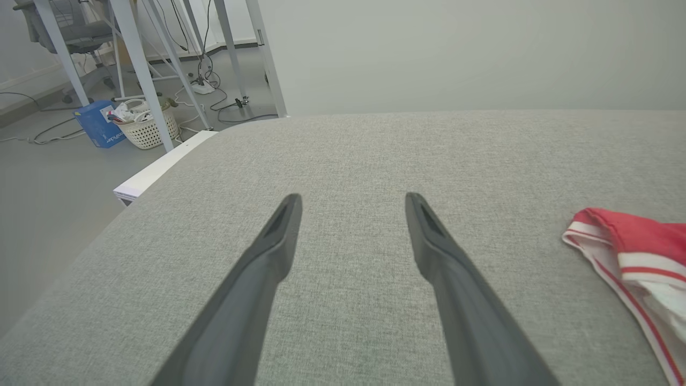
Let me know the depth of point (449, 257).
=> 74 millimeters
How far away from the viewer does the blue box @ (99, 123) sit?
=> 1295 millimeters
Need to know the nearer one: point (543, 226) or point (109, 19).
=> Point (543, 226)
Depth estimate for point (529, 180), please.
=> 235 millimeters
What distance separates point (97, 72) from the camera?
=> 2109 millimeters
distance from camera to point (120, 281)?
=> 215 millimeters
